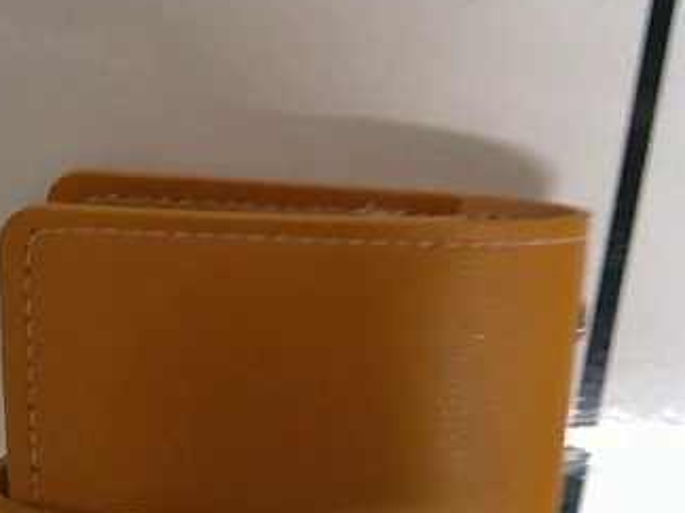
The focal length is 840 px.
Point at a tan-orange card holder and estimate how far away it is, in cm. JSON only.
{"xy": [292, 372], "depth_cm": 9.9}
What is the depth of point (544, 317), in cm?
10.4
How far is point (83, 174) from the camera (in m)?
0.118
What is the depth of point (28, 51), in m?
0.115
